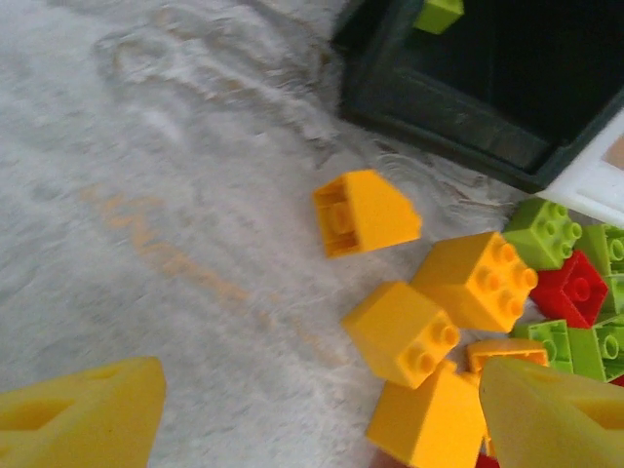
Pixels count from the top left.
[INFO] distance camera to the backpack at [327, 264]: Can't see any backpack
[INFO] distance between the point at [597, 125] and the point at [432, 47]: 10 cm
